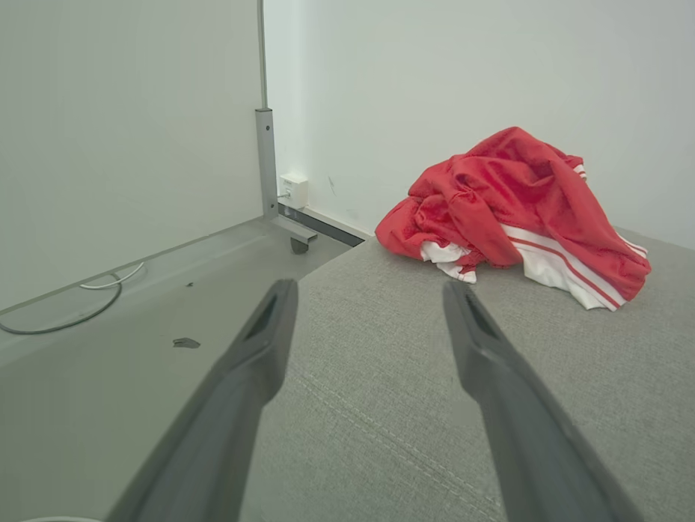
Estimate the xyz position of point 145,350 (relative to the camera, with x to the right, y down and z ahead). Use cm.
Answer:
(-42.2, 18.7, 75.4)

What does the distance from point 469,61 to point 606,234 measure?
597mm

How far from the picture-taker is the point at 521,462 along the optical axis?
0.193 feet

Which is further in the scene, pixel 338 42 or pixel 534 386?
pixel 338 42

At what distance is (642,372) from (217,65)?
3.122 ft

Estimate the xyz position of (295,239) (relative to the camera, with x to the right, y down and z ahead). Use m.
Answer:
(-0.149, -0.063, 1.076)

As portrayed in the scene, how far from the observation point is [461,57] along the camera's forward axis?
0.76 metres

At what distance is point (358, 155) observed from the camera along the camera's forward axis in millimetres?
1004

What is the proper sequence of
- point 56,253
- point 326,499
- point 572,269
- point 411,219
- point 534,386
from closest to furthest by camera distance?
point 534,386 → point 326,499 → point 572,269 → point 411,219 → point 56,253

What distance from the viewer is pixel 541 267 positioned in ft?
1.11

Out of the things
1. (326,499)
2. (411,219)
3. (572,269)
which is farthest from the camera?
(411,219)

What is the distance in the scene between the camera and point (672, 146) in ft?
1.93

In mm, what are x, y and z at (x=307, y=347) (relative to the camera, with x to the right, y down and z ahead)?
(-33, 74, 306)

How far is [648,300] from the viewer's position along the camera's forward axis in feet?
1.05

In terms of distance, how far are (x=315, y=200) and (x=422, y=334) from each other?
3.008 feet

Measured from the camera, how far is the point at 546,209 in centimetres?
32.8

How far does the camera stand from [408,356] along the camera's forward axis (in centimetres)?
28.5

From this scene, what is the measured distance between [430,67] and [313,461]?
82.6cm

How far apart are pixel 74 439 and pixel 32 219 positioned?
0.42 metres

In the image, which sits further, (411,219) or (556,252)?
(411,219)

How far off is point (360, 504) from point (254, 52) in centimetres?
98.1

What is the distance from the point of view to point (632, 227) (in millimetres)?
658

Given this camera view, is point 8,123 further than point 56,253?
No
